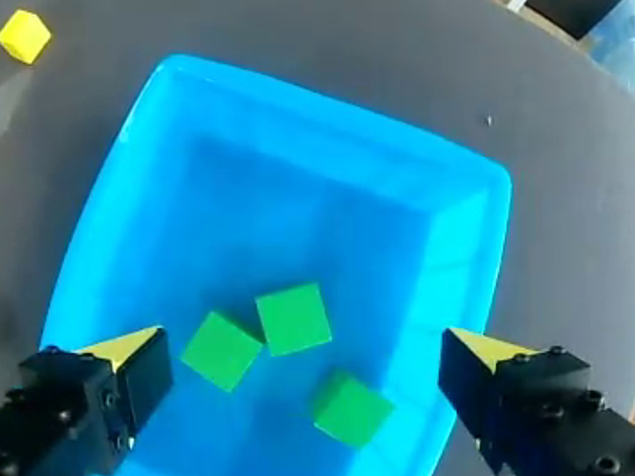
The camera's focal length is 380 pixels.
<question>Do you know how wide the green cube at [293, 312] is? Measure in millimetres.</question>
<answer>30 millimetres</answer>
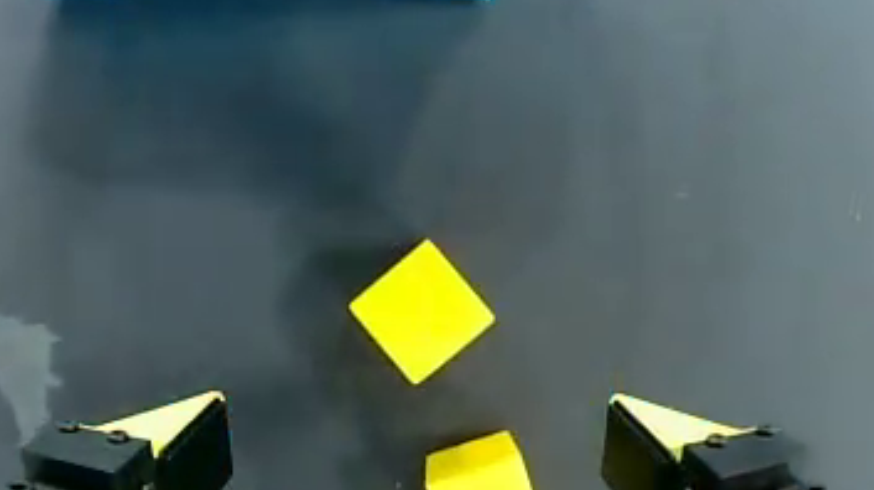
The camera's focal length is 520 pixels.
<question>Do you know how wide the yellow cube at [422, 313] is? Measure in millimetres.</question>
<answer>29 millimetres</answer>
